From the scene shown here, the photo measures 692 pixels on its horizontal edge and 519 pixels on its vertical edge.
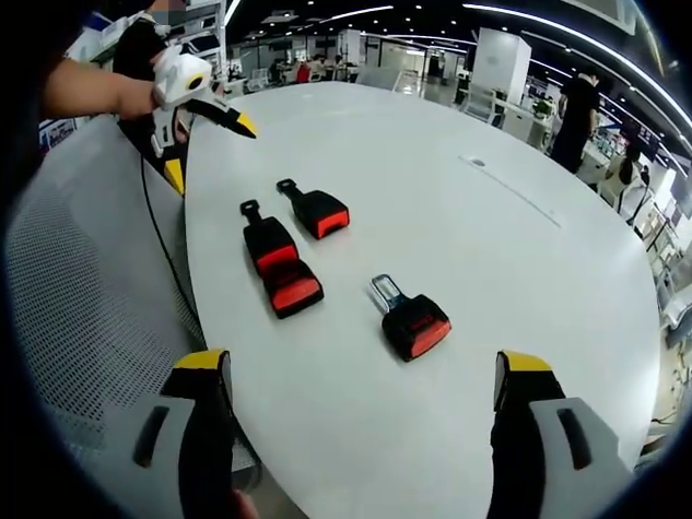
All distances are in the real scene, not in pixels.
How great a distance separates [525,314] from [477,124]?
95.4cm

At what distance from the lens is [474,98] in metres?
2.565

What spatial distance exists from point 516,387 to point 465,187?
0.423 metres

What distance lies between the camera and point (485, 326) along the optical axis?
20.9cm

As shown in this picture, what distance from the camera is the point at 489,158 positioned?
0.517 metres

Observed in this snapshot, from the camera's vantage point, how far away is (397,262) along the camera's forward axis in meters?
0.263

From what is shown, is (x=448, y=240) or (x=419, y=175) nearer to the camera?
(x=448, y=240)

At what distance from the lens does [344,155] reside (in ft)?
1.462

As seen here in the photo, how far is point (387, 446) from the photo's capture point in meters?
0.137

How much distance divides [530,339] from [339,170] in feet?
1.313

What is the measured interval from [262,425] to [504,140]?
1092mm

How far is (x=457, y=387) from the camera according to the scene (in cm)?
16.9

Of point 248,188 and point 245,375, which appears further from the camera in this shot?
point 248,188

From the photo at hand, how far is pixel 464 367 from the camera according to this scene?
18.1 centimetres

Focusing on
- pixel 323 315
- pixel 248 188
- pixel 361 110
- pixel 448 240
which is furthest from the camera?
pixel 361 110

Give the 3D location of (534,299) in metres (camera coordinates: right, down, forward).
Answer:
(0.250, 0.055, 0.231)

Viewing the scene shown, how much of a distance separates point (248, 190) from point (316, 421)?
35.5 cm

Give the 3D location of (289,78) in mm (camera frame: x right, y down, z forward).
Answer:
(-1244, -3845, 3697)

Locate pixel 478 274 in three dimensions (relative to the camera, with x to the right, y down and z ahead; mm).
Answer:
(164, 19, 255)

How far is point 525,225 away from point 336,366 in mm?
408

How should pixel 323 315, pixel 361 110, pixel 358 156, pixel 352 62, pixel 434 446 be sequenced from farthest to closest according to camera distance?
pixel 352 62 → pixel 361 110 → pixel 358 156 → pixel 323 315 → pixel 434 446

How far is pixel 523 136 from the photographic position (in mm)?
2561

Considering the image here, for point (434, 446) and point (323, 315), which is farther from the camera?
point (323, 315)
